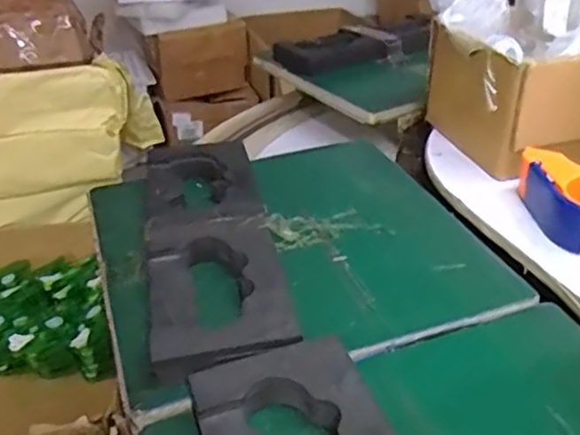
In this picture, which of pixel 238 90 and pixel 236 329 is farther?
pixel 238 90

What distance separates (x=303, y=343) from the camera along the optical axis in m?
0.535

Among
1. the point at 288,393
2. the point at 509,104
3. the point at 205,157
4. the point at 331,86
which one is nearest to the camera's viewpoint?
the point at 288,393

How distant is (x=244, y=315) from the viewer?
0.563 m

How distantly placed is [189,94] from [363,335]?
194.5cm

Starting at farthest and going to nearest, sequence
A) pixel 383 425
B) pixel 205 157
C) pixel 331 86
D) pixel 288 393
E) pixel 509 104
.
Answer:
pixel 331 86, pixel 205 157, pixel 509 104, pixel 288 393, pixel 383 425

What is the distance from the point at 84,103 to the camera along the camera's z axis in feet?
6.529

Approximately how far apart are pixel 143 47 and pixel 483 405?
1999 millimetres

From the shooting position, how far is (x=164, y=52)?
89.41 inches

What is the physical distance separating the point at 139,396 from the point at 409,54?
89.0 centimetres

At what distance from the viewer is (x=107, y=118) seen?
1.972m

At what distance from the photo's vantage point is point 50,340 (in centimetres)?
116.9

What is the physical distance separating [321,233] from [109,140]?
1.458 meters

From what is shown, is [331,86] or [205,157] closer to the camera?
[205,157]

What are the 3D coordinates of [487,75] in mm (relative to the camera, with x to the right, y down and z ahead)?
(237, -171, 756)

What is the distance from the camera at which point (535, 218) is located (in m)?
0.713

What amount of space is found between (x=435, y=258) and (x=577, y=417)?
22.9 centimetres

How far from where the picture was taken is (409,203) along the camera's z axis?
74.0 centimetres

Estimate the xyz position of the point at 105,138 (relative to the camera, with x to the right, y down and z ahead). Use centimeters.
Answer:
(-58.0, -24.7, 202.6)

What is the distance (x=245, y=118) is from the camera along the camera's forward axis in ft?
4.167

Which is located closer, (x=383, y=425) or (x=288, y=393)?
(x=383, y=425)

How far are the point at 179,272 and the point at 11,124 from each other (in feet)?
5.222

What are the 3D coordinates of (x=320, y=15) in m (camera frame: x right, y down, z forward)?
(0.117, -0.779, 2.451)
